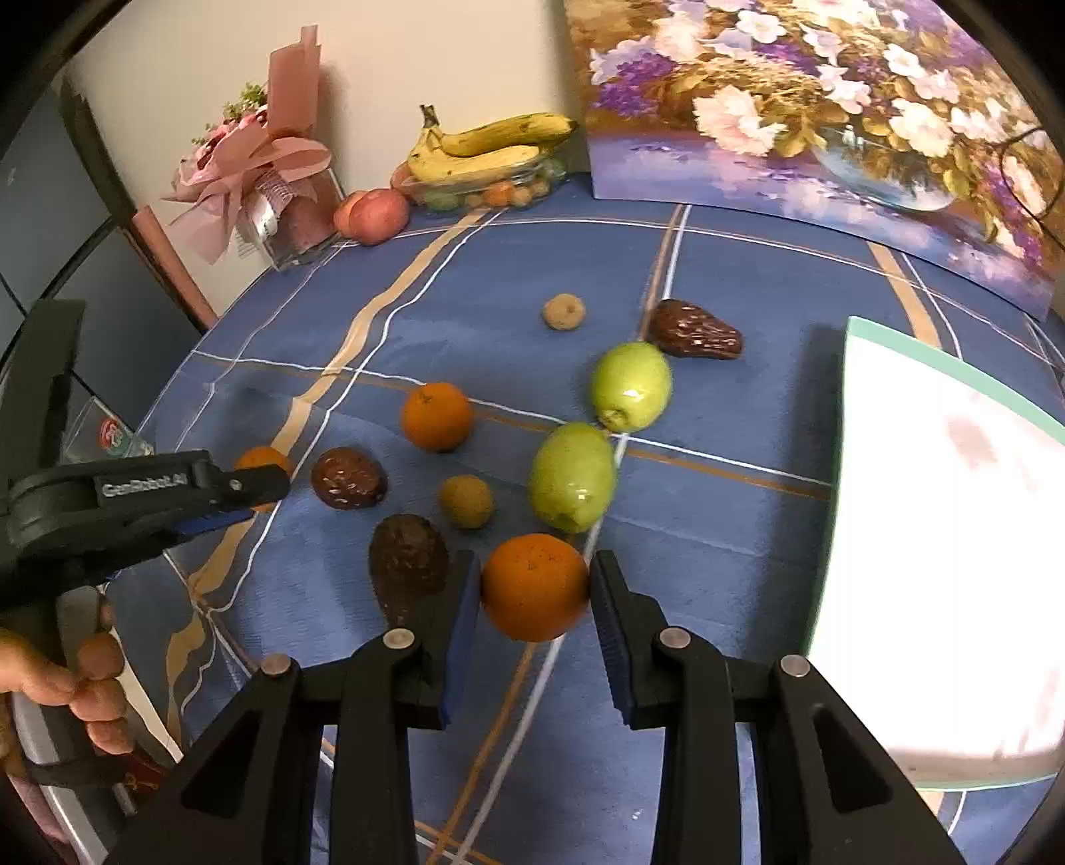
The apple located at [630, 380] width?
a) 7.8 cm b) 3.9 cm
b
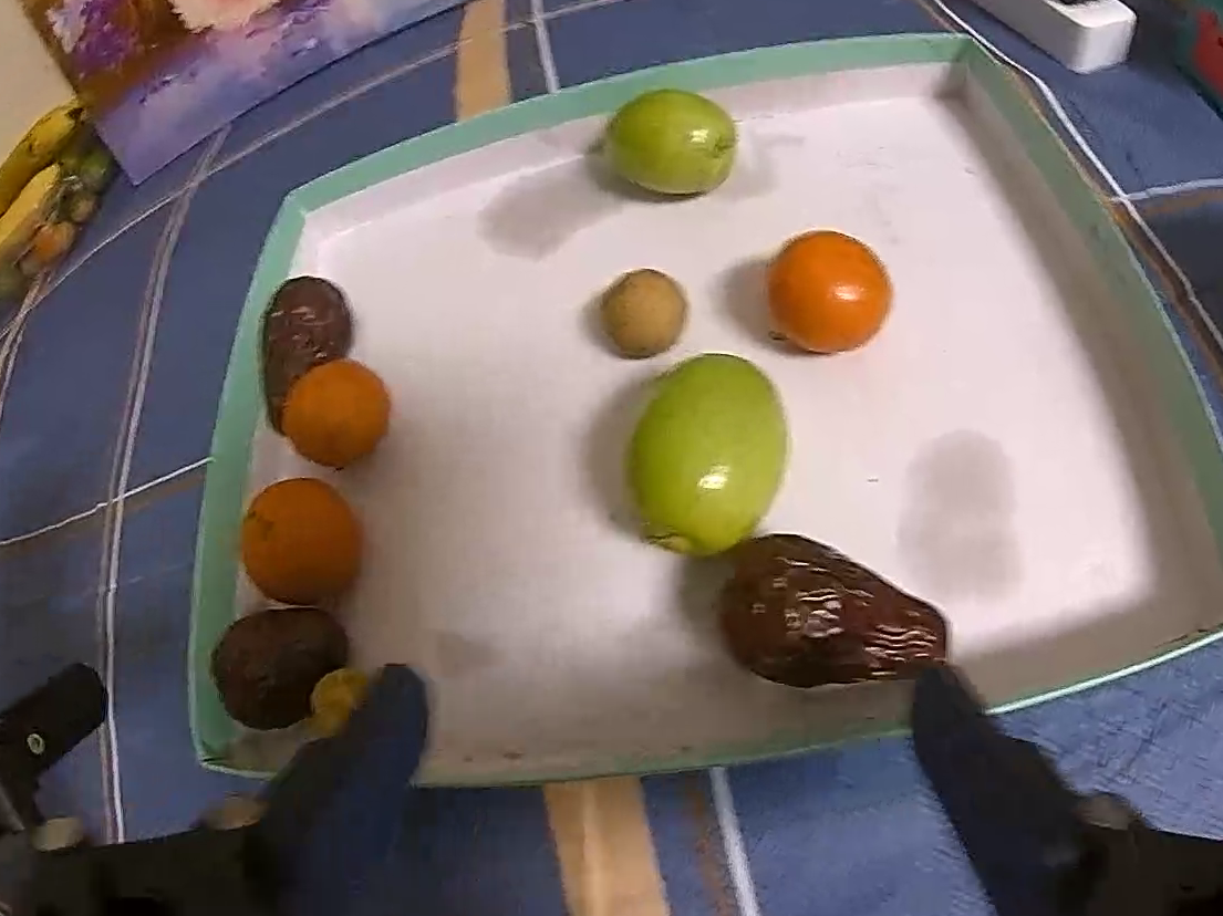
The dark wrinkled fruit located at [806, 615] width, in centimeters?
2.9 cm.
